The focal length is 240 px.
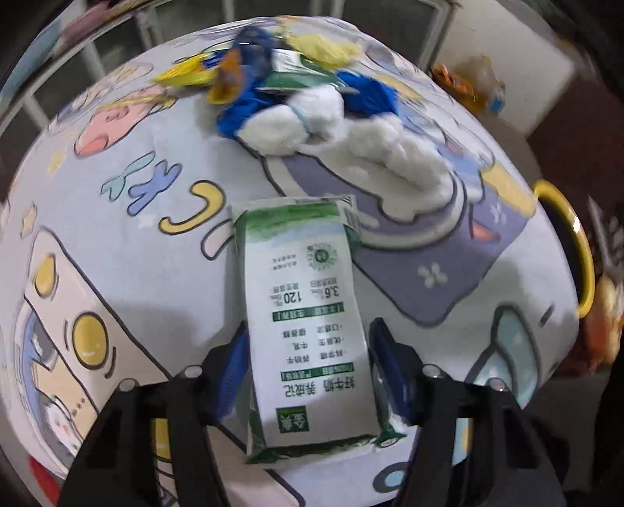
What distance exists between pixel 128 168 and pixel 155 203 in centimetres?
6.6

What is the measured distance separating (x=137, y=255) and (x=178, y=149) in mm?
99

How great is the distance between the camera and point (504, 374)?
0.397 ft

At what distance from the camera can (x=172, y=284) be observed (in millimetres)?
129

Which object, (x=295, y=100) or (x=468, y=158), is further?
(x=468, y=158)

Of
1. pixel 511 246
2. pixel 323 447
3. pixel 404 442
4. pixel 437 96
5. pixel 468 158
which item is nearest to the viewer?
pixel 323 447

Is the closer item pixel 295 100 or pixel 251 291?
pixel 251 291

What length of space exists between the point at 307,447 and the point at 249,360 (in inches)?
1.89

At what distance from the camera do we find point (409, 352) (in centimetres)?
8.7

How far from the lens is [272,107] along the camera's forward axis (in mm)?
149

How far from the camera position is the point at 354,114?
0.653 ft

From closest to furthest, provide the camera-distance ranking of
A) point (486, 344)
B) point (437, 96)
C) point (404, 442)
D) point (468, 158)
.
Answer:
point (404, 442) < point (486, 344) < point (468, 158) < point (437, 96)

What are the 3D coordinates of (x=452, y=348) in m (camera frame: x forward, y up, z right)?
(0.126, -0.053, 0.089)

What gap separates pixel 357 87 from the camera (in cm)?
17.3

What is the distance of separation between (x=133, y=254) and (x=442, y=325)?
212 millimetres

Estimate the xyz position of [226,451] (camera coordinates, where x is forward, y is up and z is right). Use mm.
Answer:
(97, -103, -48)

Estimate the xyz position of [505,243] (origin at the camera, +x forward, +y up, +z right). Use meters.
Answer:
(0.160, 0.019, 0.170)

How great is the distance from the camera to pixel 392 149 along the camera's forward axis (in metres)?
0.147

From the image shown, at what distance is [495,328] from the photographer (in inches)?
5.21

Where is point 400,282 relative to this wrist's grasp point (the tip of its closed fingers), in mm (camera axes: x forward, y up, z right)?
(14, 24, 56)

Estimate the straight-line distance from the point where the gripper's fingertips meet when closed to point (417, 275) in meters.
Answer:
0.077

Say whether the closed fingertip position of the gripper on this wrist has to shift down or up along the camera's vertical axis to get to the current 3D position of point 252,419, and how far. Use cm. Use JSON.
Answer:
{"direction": "down", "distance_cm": 3.3}

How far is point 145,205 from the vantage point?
145 millimetres

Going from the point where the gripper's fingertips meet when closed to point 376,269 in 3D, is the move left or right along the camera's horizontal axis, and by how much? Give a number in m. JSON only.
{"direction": "right", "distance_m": 0.040}

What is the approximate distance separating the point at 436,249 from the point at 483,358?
8.6 centimetres

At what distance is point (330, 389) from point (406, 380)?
35 mm
